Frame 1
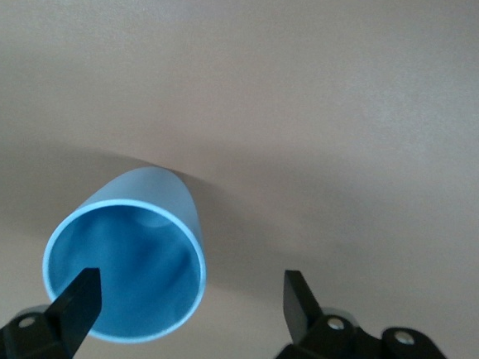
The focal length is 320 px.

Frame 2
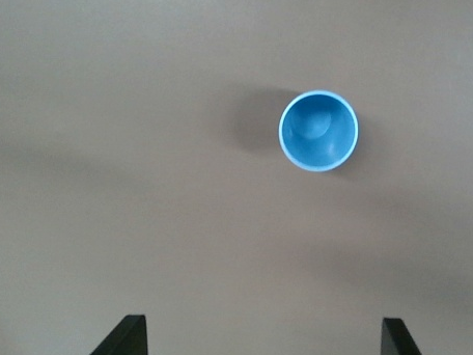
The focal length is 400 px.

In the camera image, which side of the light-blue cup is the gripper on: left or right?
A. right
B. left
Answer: B
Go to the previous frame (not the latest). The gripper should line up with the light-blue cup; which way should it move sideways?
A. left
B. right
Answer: A
